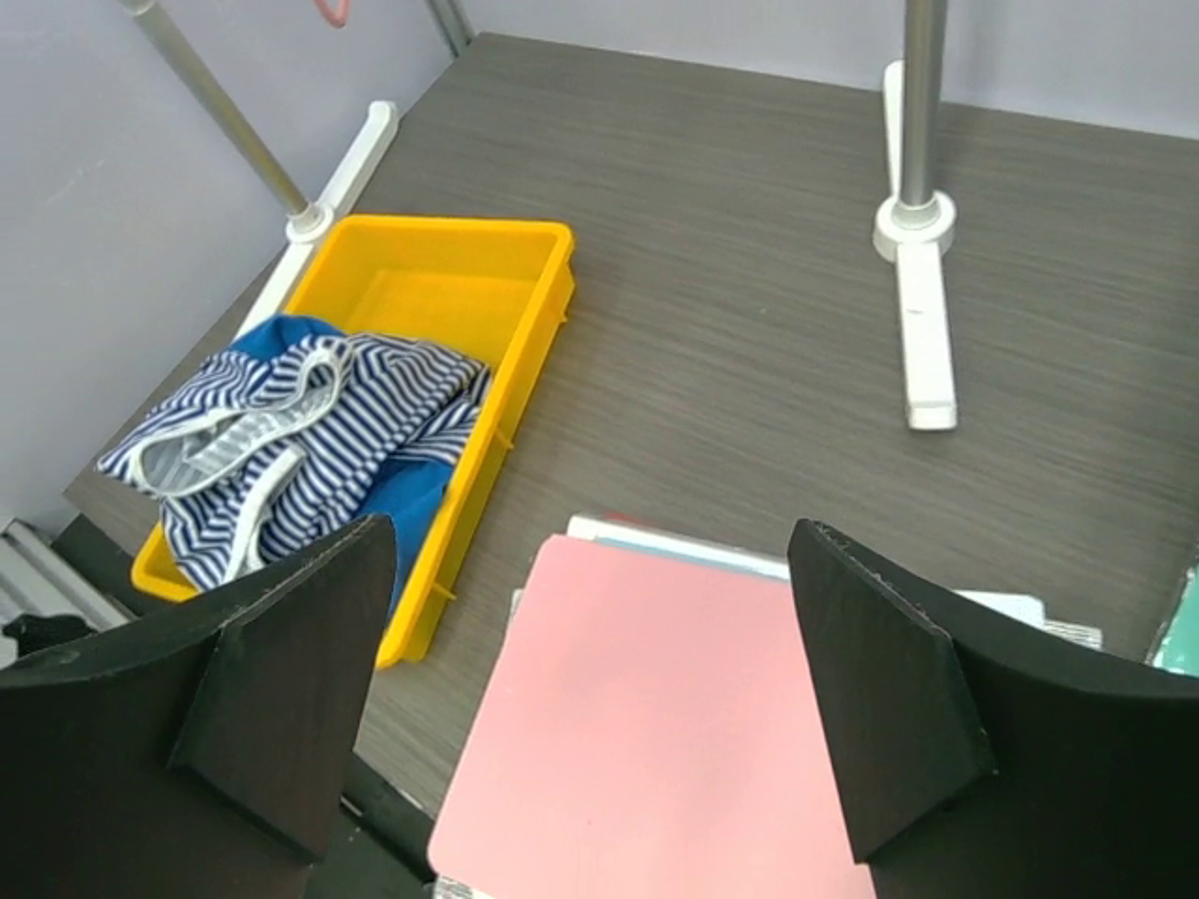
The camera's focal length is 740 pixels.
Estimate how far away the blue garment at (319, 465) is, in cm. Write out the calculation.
Real size: about 20.8 cm
Endpoints: (168, 400), (433, 515)
Size in pixels = sqrt((433 - 168)^2 + (515 - 400)^2) = 289 px
Depth = focal length * real size / size in pixels = 740 * 20.8 / 289 = 53.3 cm
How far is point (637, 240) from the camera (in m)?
0.660
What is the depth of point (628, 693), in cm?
44.9
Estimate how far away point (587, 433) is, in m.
0.574
